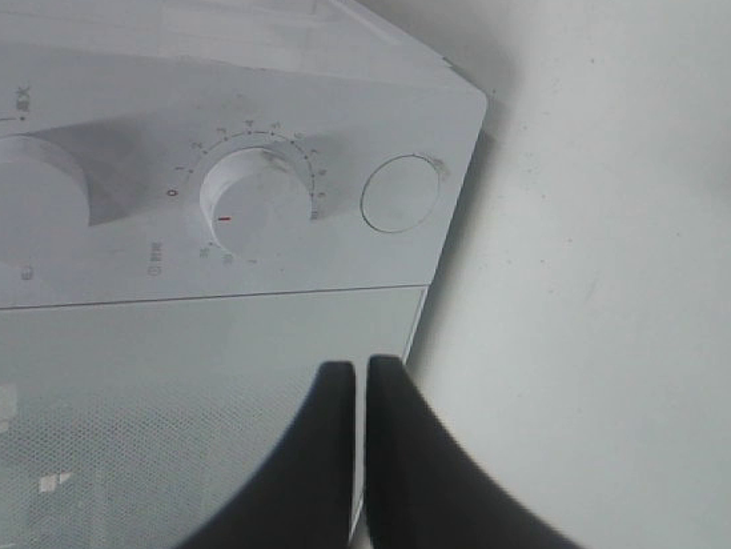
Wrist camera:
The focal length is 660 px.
### what depth is the closed frosted door at pixel (123,405) at
(Unit: millimetres)
275

### Depth to the spot at pixel (633,117), please. (Unit: millimetres)
221

### Let me know the depth of the spot at pixel (28,369). (Unit: millimetres)
249

### I want to know how far the spot at pixel (529,417) is from the camera. (Unit: millimetres)
267

### What is the distance between the camera and the spot at pixel (273,72)? (Unit: millimetres)
222

### Estimate the distance between the camera and the spot at pixel (28,477). (Unit: millimetres)
275

### how far away is the spot at pixel (705,111) from the camera in this shot
(Unit: millimetres)
198

### distance from camera to the spot at pixel (637,179)? (Unit: millimetres)
220

